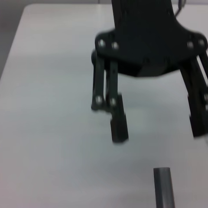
Relative to the camera, pixel (x=63, y=21) sits at a depth of 24.9 inches.
The segment joining pixel (x=17, y=170) and pixel (x=91, y=127) has a length of 4.7 inches.
Between pixel (x=18, y=35) and pixel (x=191, y=141), the one more in the foreground is pixel (x=191, y=141).
